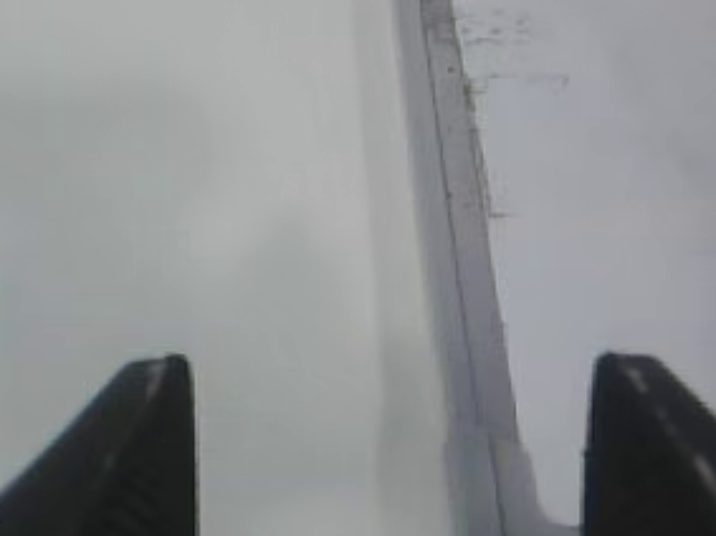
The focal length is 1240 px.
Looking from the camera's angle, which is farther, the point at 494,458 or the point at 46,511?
the point at 494,458

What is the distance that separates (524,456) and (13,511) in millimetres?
240

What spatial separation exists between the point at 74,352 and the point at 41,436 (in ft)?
0.080

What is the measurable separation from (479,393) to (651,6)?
15.3 centimetres

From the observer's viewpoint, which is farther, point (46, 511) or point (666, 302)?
point (666, 302)

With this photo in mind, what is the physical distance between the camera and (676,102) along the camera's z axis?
0.382 meters

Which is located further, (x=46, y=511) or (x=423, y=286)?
(x=423, y=286)

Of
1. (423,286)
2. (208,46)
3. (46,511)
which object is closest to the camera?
(46,511)

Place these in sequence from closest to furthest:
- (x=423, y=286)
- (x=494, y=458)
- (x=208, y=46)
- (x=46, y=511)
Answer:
(x=46, y=511) → (x=494, y=458) → (x=423, y=286) → (x=208, y=46)

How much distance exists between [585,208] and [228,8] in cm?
14.0

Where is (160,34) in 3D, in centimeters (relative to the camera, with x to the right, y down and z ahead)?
(-6.6, -7.7, 40.7)

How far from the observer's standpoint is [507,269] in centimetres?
34.9

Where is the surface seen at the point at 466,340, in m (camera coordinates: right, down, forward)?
(0.029, 0.019, 0.337)

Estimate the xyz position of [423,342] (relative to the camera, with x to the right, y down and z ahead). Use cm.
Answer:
(1.8, 2.0, 34.7)

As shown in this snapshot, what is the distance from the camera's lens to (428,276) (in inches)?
13.97

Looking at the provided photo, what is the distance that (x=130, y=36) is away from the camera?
1.333 feet

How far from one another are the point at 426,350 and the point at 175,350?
0.225 ft

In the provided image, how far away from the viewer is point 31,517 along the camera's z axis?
0.090 m

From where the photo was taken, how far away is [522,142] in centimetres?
37.2

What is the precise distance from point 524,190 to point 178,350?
0.109 meters

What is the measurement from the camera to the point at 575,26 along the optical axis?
397 millimetres

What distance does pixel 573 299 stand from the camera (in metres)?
0.345

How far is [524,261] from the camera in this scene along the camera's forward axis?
35.1 centimetres
